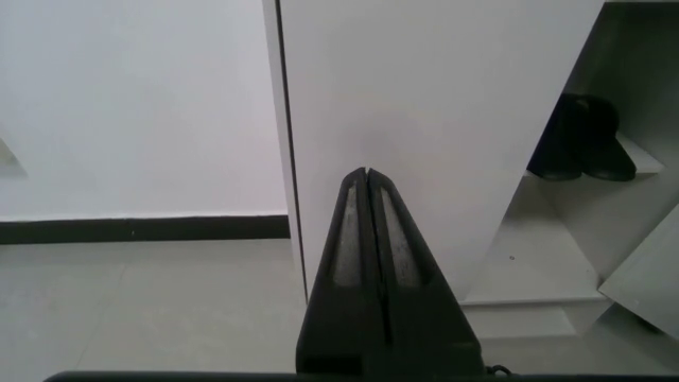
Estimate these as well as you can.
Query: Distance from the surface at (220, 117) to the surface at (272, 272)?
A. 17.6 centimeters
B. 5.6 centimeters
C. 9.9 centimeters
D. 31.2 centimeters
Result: D. 31.2 centimeters
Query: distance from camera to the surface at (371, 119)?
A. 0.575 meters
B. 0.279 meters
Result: B. 0.279 meters
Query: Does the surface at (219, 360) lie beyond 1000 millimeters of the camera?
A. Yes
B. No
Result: B. No
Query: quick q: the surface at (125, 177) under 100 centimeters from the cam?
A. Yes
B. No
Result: A. Yes
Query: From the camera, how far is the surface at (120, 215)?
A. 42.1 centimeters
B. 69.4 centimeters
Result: B. 69.4 centimeters
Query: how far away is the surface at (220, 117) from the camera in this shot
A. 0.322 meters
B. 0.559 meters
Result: B. 0.559 meters
